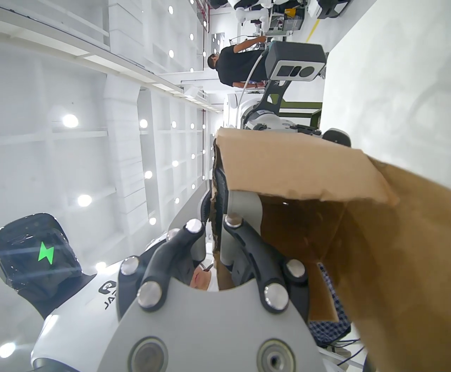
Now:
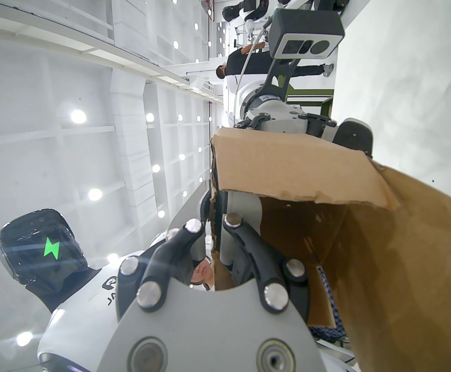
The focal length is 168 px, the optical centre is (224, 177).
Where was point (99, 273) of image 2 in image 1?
[94, 279]
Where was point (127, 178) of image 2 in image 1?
[118, 184]
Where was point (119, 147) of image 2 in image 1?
[111, 153]
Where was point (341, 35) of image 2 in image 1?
[324, 62]
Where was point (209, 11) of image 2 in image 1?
[204, 22]
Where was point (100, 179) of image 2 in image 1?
[90, 185]
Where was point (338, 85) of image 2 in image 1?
[325, 99]
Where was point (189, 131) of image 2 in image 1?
[182, 138]
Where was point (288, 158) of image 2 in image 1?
moved
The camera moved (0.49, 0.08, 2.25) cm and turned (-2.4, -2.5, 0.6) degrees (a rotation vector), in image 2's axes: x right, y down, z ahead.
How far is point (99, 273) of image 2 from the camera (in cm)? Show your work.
Same point in image 1: (94, 279)
Lens distortion: too large to triangulate
Depth by eye ≈ 36.6 cm
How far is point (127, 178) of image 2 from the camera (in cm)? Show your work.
Same point in image 1: (118, 184)
Lens distortion: small
Corrected for the turn = (118, 184) rotated by (2.4, 2.5, -0.6) degrees = (128, 178)
Disparity in x = 128 - 127 = 1 px, too small to triangulate
Depth by eye ≈ 423.0 cm
